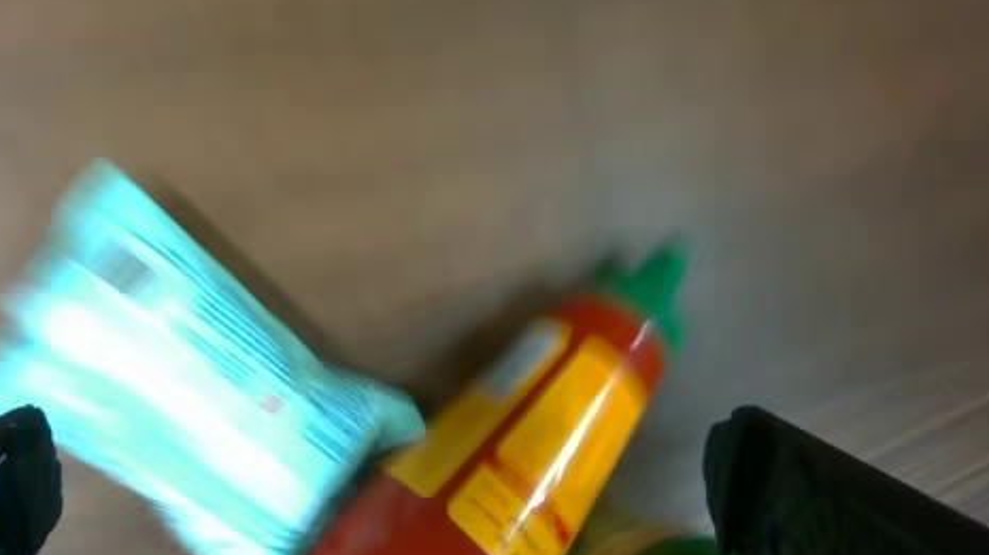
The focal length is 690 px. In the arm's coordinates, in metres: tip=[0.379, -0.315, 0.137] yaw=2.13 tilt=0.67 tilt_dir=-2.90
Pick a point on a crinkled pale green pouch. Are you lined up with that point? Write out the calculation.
Crinkled pale green pouch: at (190, 400)
Where the gripper would land, going straight down: (296, 380)
Gap right in the image ≈ -0.031 m
Gap up in the image ≈ -0.006 m
Image right, in the arm's axes = (cos(yaw), sin(yaw)) = (cos(2.13), sin(2.13)) = (-0.531, 0.848)
Image up, in the arm's axes = (-sin(yaw), cos(yaw)) = (-0.848, -0.531)
Move = gap right × image right + gap up × image up = -0.031 × (-0.531, 0.848) + (-0.006) × (-0.848, -0.531) = (0.022, -0.023) m
New position = tip + move = (0.379, -0.315) + (0.022, -0.023) = (0.401, -0.338) m
Distance to move = √(0.022² + (-0.023)²) = 0.032 m
Lined up (within 0.02 m)? 0.032 ≥ 0.02, so no
